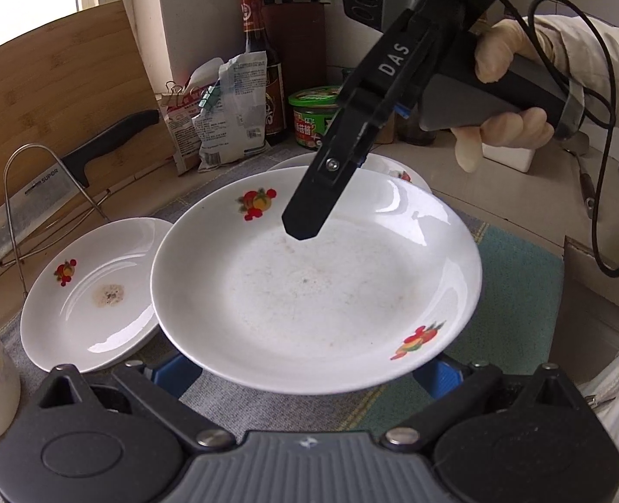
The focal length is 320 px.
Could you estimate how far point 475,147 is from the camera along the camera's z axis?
17.0 centimetres

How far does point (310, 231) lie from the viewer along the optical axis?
14.0 cm

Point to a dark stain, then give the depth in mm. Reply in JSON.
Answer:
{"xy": [112, 295], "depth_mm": 256}

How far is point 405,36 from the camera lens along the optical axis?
105mm

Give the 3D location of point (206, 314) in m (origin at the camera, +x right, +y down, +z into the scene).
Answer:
(-0.051, 0.030, 0.151)

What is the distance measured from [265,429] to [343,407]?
0.049 metres

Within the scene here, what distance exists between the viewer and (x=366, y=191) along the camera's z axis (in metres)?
0.215

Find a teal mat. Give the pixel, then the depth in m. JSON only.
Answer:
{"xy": [515, 304], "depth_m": 0.232}

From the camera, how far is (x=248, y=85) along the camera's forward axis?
0.406 m

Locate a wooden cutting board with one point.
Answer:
(51, 88)

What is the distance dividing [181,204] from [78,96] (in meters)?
0.198

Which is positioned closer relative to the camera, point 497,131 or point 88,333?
point 497,131

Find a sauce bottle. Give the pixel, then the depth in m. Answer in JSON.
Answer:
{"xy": [275, 94], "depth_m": 0.445}

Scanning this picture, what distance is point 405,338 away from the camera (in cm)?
13.9

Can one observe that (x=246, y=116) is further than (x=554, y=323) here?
Yes

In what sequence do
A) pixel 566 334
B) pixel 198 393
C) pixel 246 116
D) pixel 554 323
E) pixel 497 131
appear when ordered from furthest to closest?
pixel 246 116, pixel 566 334, pixel 554 323, pixel 198 393, pixel 497 131

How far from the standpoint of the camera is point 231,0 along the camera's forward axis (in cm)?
41.7

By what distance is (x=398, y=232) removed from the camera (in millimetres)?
195

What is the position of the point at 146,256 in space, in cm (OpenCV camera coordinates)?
(-15.9, 0.4, 28.7)

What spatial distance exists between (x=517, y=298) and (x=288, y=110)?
0.418 meters

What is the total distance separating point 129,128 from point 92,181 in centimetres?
7.4

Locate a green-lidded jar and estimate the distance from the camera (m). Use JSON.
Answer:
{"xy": [314, 118], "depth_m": 0.434}
